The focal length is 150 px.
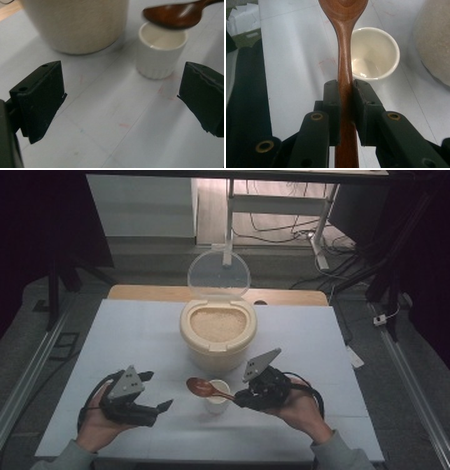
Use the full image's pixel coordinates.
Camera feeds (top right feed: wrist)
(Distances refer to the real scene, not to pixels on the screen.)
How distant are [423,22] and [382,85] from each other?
91 mm

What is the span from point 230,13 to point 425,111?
1.220 m

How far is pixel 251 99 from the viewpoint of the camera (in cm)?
28.5

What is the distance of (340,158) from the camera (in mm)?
83

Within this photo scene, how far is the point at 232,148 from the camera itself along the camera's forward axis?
0.843 feet

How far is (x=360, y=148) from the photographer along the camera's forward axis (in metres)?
0.191

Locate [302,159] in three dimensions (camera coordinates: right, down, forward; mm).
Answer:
(-11, 24, 48)

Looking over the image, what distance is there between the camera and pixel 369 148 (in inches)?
7.52

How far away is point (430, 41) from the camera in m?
0.177

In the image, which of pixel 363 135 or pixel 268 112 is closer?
pixel 363 135

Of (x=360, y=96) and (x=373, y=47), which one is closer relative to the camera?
(x=360, y=96)

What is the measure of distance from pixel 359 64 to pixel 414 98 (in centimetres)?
8.8

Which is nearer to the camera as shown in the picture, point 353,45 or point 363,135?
point 363,135

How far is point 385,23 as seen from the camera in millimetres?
253

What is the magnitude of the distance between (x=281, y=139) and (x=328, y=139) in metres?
0.165

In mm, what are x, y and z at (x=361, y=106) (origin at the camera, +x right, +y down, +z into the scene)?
(12, 11, 77)

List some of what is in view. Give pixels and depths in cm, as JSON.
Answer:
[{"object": "small white cup", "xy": [372, 52], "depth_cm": 20.1}, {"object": "brown wooden spoon", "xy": [344, 42], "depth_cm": 10.2}]

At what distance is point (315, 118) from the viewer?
0.069 meters
